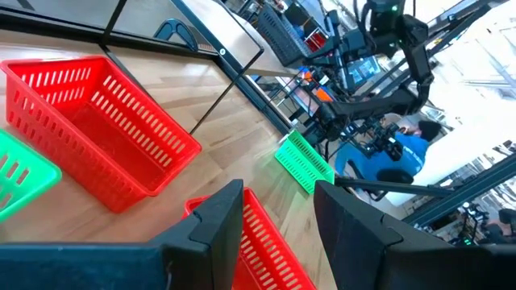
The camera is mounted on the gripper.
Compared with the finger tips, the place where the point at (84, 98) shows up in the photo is higher.
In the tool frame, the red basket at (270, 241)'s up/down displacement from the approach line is 0.15 m down.
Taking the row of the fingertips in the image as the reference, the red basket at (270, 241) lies below it.
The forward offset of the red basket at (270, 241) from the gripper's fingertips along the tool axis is 0.16 m.
